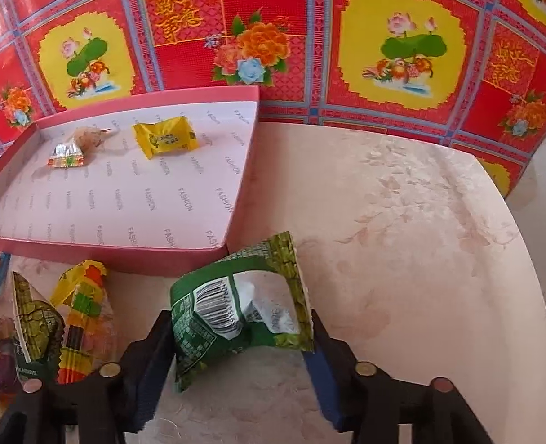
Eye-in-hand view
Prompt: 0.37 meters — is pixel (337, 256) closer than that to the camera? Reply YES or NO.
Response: YES

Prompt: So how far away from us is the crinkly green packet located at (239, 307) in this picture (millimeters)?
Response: About 90 millimeters

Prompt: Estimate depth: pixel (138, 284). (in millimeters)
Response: About 133 millimeters

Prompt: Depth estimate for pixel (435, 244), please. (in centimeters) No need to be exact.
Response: About 15 centimeters

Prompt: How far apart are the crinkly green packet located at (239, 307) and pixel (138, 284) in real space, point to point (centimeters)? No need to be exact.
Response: About 7 centimeters

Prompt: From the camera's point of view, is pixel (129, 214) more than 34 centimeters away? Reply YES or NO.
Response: NO

